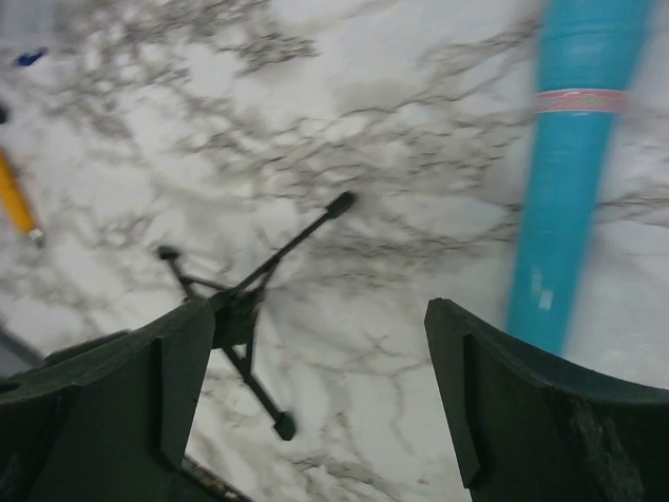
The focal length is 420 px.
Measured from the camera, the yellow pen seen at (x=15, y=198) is 0.478 metres away.
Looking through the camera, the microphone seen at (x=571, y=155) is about 0.187 metres away.
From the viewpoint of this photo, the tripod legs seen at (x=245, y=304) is 0.295 metres away.
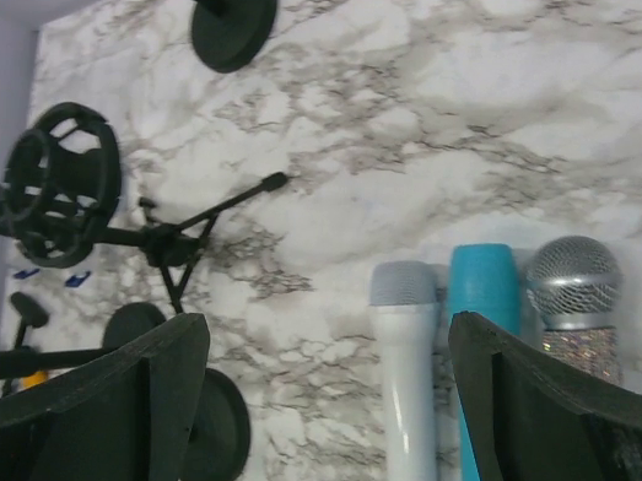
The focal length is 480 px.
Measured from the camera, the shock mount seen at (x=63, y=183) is 0.261 metres away.
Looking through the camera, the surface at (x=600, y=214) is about 0.284 metres away.
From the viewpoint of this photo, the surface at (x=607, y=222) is 0.281 metres away.
